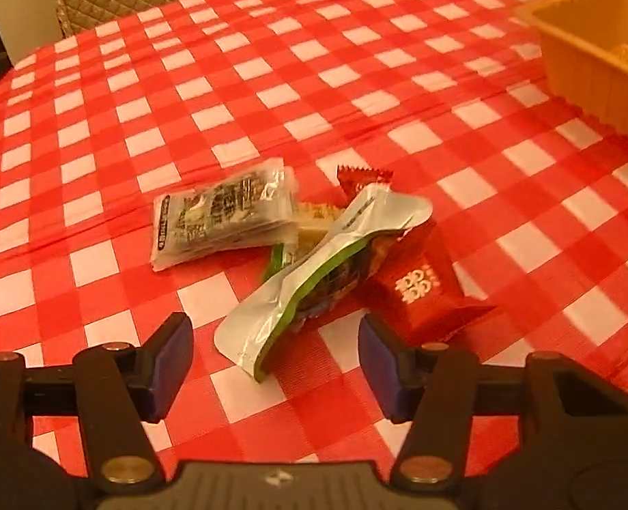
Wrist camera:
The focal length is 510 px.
What distance separates point (x=237, y=336) from point (x=451, y=54)?
A) 32 cm B) 20 cm
A
How distant is point (x=203, y=46) from point (x=264, y=158)?
A) 20 cm B) 9 cm C) 4 cm
A
Give me the range from the camera to point (x=203, y=46).
A) 45 cm B) 72 cm
A
Say whether point (x=594, y=395) is located less than 20 cm from the camera that shot this.
A) No B) Yes
B
Which is the closer of the two, point (x=237, y=336) or point (x=451, y=54)?
A) point (x=451, y=54) B) point (x=237, y=336)
B
Checking: how far is point (x=389, y=134) from my camera right now?
A) 34 cm B) 18 cm
A
How far off is point (x=240, y=446) from whoever took this picture?
A) 37 cm B) 21 cm
B
How far into the scene is point (x=264, y=158), counting from the camera?
A) 33 cm B) 65 cm C) 17 cm
A
